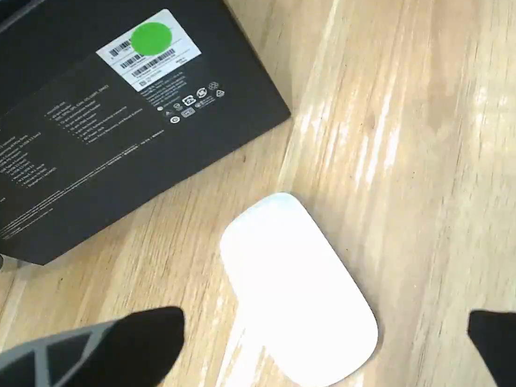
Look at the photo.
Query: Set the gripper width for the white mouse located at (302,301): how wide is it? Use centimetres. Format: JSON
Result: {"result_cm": 6.6}
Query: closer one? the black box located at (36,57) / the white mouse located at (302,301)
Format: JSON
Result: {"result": "black box"}
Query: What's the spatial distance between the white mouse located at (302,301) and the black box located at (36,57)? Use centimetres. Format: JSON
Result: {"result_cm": 17.4}
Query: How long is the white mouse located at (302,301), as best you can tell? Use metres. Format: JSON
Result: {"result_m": 0.112}
